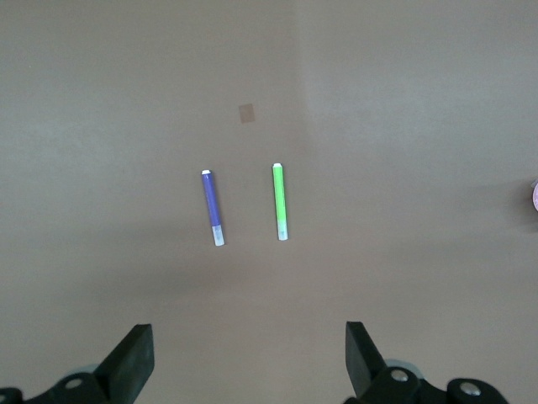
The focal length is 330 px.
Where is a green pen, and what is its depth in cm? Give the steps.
Position in the image: (280, 202)
Edges: (277, 163), (282, 239)
Apparent size = √((282 - 277)² + (239 - 163)²) = 76 px
Physical size ≈ 13.2 cm
Distance from the camera = focal length × physical size / apparent size = 330 × 13.2 / 76 = 57.3 cm
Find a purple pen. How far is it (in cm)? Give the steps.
Position in the image: (213, 207)
Edges: (206, 170), (220, 245)
Apparent size = √((220 - 206)² + (245 - 170)²) = 76 px
Physical size ≈ 13.2 cm
Distance from the camera = focal length × physical size / apparent size = 330 × 13.2 / 76 = 57.3 cm
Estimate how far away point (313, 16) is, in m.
0.53
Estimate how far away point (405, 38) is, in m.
0.53
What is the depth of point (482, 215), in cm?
56.4
